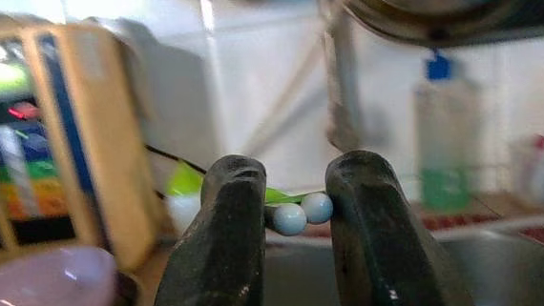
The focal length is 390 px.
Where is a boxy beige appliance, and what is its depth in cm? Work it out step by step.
Position in the image: (54, 172)
Edge pixels: (62, 25), (62, 245)
Span in pixels = 245 - 25 = 220 px
True span ≈ 22.6 cm
Distance = focal length * true span / span in pixels = 390 * 22.6 / 220 = 40.1 cm
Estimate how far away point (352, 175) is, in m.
0.088
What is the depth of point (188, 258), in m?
0.063
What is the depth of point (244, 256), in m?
0.063
